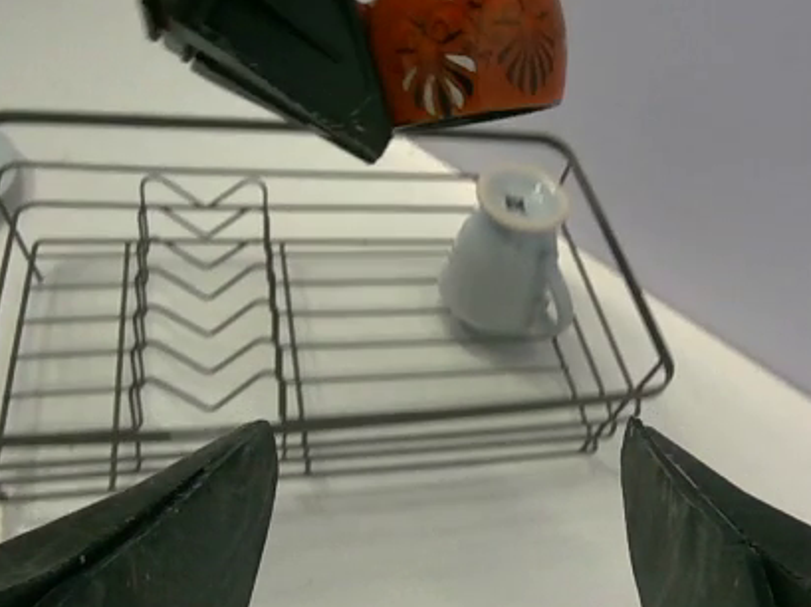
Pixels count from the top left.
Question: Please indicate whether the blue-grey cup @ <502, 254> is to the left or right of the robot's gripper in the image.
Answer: right

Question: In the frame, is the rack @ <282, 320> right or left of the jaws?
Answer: left

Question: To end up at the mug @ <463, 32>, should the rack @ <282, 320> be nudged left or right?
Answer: right

